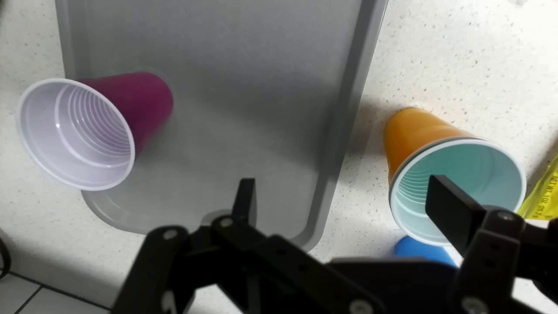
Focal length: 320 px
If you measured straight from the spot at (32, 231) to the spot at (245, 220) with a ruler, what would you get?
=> 19 inches.
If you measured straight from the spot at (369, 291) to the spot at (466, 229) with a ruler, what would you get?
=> 3 inches.
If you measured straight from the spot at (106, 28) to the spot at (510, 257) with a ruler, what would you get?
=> 15 inches.
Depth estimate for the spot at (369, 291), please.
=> 3 inches.
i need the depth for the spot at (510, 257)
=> 3 inches.
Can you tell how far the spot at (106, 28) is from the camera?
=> 13 inches.
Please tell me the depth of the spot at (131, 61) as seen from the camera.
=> 13 inches.
